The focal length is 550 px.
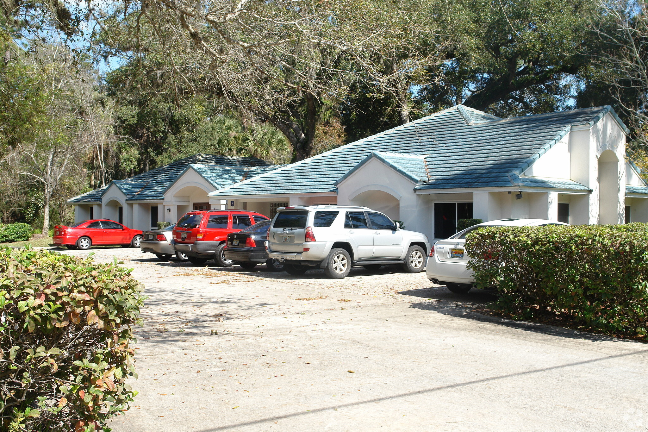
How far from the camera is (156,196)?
1273 inches

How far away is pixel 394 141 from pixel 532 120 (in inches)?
240

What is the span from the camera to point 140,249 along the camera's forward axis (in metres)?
28.2

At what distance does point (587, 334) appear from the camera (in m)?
8.27

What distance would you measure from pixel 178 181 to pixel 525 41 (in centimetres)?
2024

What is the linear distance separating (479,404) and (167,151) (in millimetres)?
40536

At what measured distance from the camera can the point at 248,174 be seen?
3241 centimetres

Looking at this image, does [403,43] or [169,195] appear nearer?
[403,43]

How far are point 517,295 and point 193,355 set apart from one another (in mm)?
5590

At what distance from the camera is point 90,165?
149 ft

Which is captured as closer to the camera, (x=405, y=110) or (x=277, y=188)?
(x=405, y=110)

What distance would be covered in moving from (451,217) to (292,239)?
7.92 m

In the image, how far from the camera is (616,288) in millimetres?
7930

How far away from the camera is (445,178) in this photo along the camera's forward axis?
20031mm

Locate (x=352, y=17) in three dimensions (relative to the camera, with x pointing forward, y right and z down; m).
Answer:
(12.56, 0.64, -4.49)

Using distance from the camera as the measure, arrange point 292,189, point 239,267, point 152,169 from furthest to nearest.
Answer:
point 152,169 > point 292,189 > point 239,267

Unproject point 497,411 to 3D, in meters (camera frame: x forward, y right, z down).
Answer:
(4.92, 1.54, 1.73)

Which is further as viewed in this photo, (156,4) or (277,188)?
(277,188)

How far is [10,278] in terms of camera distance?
3.55m

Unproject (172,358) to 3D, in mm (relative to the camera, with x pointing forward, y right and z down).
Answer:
(6754, -1846, 1736)

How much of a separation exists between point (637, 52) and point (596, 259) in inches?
768

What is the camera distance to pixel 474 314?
9.85 metres

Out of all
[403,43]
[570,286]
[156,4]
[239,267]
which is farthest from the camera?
[239,267]
